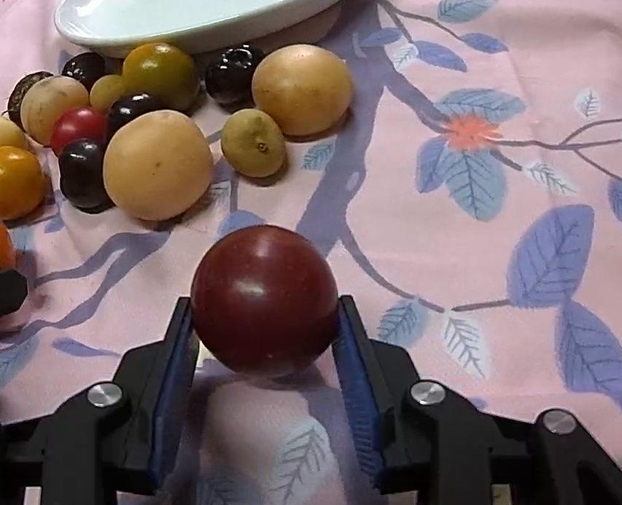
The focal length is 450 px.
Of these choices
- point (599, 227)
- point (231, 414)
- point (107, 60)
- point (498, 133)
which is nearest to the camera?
point (231, 414)

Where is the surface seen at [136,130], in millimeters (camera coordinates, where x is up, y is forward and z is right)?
(47, 161, -68)

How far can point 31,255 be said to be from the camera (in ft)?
0.582

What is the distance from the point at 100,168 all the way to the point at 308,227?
0.305ft

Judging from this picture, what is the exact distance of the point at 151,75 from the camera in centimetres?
19.5

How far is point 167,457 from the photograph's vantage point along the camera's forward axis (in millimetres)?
77

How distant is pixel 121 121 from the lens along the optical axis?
0.180 m

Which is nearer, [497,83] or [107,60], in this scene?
[497,83]

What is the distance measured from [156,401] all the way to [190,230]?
10.5cm

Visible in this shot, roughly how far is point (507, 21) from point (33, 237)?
280 mm

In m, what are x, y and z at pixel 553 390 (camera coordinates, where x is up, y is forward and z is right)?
(-0.044, 0.118, 0.074)

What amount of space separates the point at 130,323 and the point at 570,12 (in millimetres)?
286

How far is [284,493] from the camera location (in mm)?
98

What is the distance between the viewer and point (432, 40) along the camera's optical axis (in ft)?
0.735

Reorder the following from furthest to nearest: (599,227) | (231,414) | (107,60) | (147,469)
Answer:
(107,60) > (599,227) > (231,414) > (147,469)

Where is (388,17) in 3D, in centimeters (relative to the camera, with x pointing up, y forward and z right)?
(13.8, 23.9, 4.9)

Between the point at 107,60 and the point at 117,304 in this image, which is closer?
the point at 117,304

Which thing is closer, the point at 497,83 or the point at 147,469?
the point at 147,469

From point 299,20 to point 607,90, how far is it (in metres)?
0.173

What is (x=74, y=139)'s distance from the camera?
0.188 m

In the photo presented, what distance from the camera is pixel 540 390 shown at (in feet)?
0.391

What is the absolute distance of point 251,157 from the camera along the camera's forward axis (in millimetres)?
173

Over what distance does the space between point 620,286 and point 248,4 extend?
0.886 feet
